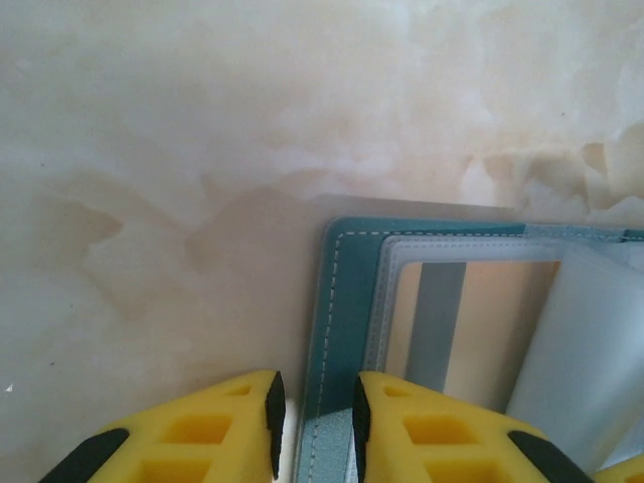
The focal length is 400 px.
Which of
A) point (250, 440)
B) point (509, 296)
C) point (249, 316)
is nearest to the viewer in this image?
point (250, 440)

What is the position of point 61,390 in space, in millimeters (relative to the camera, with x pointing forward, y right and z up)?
(76, -49, -28)

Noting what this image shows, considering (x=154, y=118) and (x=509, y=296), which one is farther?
(x=509, y=296)

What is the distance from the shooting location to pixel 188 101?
72 millimetres

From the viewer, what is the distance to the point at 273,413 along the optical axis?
81 mm

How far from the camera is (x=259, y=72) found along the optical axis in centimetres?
7.5

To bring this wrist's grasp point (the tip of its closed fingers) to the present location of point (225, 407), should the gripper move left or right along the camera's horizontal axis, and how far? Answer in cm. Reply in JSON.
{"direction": "left", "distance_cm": 1.7}

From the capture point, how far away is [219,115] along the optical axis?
74 mm

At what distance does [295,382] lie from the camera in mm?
95

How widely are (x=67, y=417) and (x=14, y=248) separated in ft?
0.115

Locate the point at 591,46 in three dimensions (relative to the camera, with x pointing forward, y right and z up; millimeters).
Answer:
(104, 73, 53)

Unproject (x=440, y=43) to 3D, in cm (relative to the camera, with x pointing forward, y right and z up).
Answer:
(8.8, 2.8, 4.5)

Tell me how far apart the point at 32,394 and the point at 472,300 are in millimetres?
99

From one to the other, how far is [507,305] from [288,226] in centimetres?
6.7

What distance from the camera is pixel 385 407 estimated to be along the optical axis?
7.1 centimetres

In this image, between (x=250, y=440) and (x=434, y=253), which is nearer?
(x=250, y=440)

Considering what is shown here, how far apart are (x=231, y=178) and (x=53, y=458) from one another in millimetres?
66

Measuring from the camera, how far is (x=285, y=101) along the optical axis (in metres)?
0.078

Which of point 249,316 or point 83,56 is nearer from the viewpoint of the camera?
point 83,56

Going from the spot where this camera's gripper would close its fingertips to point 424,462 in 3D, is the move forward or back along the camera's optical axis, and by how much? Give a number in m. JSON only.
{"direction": "back", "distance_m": 0.038}

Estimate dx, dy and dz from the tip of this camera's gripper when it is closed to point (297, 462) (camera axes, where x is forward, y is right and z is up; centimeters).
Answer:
(0.5, -0.5, -2.0)

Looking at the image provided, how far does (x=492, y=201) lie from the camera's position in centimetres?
10.4

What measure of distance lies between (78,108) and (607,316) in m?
0.130

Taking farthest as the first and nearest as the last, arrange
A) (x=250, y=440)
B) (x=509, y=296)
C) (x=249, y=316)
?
(x=509, y=296) → (x=249, y=316) → (x=250, y=440)

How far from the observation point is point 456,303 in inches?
3.94

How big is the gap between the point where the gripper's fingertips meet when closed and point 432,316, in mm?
33
